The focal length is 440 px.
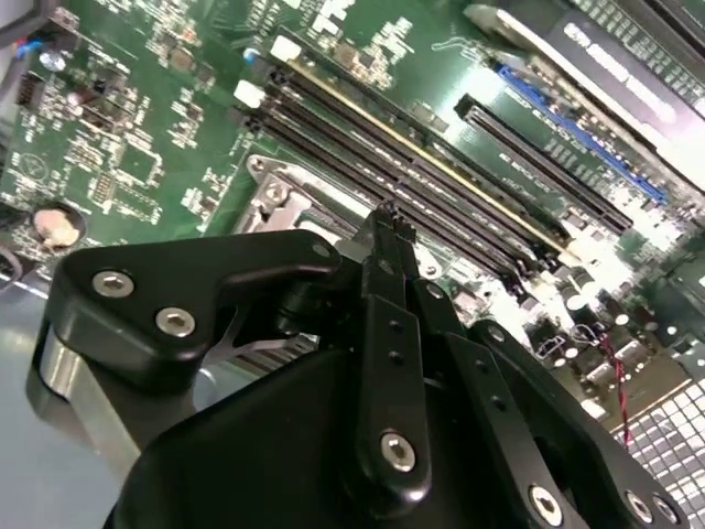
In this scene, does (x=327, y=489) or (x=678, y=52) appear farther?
(x=678, y=52)

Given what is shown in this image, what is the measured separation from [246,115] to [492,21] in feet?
0.30

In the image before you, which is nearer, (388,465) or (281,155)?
(388,465)

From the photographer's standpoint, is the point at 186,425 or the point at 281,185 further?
the point at 281,185

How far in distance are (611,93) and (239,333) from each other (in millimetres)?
105

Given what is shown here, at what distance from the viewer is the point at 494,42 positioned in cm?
13.5

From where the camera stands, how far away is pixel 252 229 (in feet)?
0.65

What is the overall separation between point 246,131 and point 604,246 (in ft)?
0.56

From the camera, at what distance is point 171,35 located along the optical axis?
0.535 feet

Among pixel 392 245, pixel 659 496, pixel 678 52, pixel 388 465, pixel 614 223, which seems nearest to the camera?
pixel 388 465

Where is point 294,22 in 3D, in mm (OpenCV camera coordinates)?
(-21, -88, 160)

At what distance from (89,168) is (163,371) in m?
0.16

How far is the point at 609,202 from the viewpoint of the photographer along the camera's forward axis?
18.9cm

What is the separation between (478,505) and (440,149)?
0.14 metres

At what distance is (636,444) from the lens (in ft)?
0.66

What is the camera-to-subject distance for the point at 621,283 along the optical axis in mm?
211

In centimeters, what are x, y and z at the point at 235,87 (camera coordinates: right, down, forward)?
(-4.6, -6.9, 17.2)

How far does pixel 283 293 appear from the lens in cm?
10.5

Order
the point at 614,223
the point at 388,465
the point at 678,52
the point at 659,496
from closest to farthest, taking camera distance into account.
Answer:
the point at 388,465
the point at 659,496
the point at 678,52
the point at 614,223

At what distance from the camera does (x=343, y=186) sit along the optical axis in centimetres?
19.1

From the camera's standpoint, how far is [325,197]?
0.19 meters

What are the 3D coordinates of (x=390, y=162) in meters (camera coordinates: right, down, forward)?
(0.016, -0.042, 0.182)

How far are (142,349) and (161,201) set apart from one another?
0.15m
